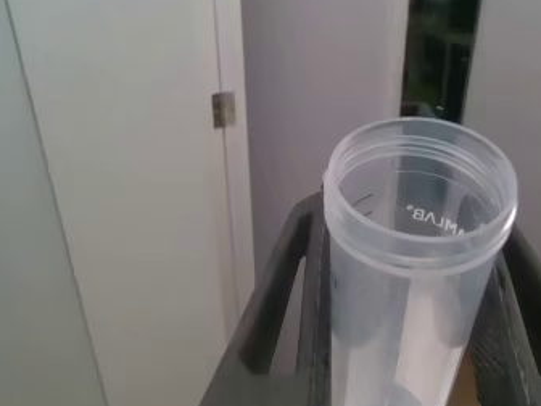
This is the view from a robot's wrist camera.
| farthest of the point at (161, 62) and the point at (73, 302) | the point at (73, 302) |
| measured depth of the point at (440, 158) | 111 millimeters |
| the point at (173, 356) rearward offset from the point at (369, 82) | 148 millimeters |
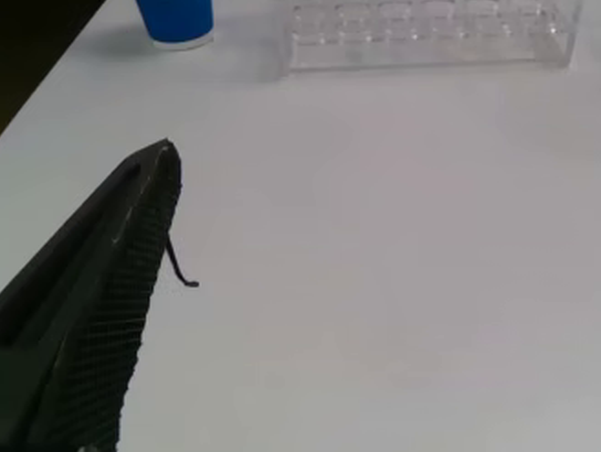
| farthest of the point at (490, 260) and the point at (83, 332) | the point at (490, 260) |
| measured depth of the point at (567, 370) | 268 millimeters |
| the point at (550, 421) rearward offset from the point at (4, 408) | 183 millimeters |
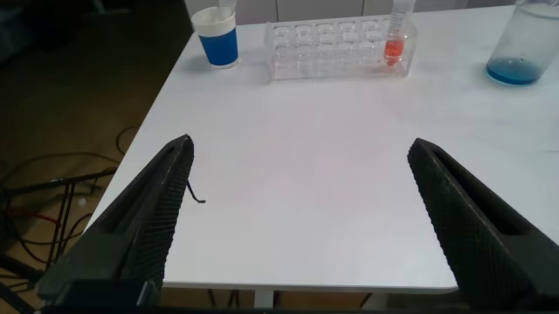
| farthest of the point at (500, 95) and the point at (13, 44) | the point at (13, 44) |
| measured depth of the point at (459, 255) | 86 millimeters |
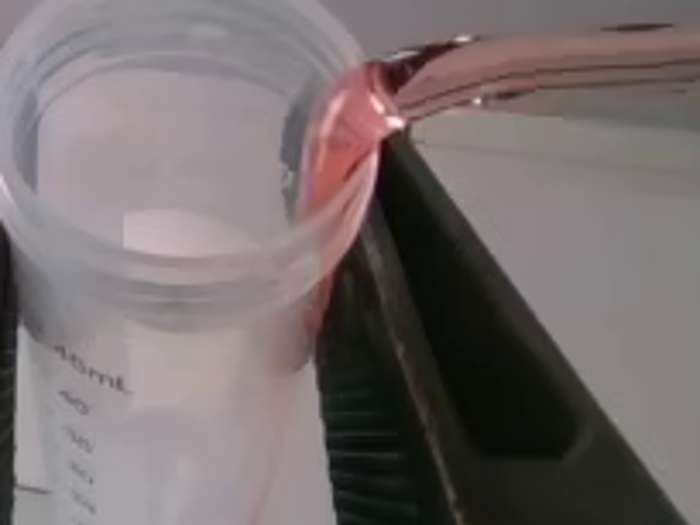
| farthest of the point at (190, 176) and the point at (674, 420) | the point at (674, 420) |
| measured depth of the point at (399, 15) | 998 millimeters |
